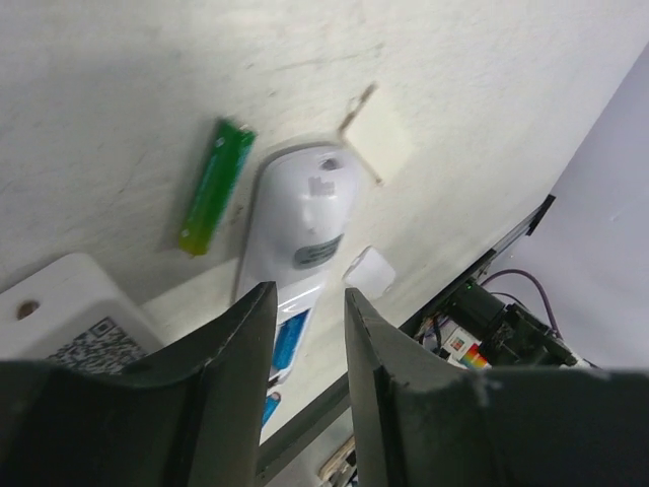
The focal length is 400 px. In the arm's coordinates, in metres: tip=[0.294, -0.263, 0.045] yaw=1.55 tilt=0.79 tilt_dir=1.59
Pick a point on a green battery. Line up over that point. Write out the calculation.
Green battery: pixel (233, 142)
Spot straight below the gripper: (290, 277)
Offset right in the picture ≈ -0.007 m
Offset up in the picture ≈ 0.060 m
Picture right, in the arm's axes = (cos(yaw), sin(yaw)) = (cos(1.55), sin(1.55)) = (0.021, 1.000)
Picture up, in the arm's axes = (-sin(yaw), cos(yaw)) = (-1.000, 0.021)
Move = offset right * picture right + offset up * picture up = -0.007 * (0.021, 1.000) + 0.060 * (-1.000, 0.021) = (-0.060, -0.006) m
New position = tip + move = (0.294, -0.263) + (-0.060, -0.006) = (0.234, -0.269) m
Distance to move = sqrt((-0.060)^2 + (-0.006)^2) = 0.060 m
Lined up to begin with (within 0.02 m)? 0.060 >= 0.02, so no
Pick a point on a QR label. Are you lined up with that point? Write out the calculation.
QR label: pixel (102, 350)
Spot straight below the gripper: (290, 277)
Offset right in the picture ≈ -0.064 m
Offset up in the picture ≈ 0.028 m, ignoring height (the point only appears below the landing spot because of the viewpoint)
Picture right, in the arm's axes = (cos(yaw), sin(yaw)) = (cos(1.55), sin(1.55)) = (0.021, 1.000)
Picture up, in the arm's axes = (-sin(yaw), cos(yaw)) = (-1.000, 0.021)
Move = offset right * picture right + offset up * picture up = -0.064 * (0.021, 1.000) + 0.028 * (-1.000, 0.021) = (-0.029, -0.063) m
New position = tip + move = (0.294, -0.263) + (-0.029, -0.063) = (0.265, -0.326) m
Distance to move = sqrt((-0.029)^2 + (-0.063)^2) = 0.069 m
Lined up (within 0.02 m)? 0.069 >= 0.02, so no
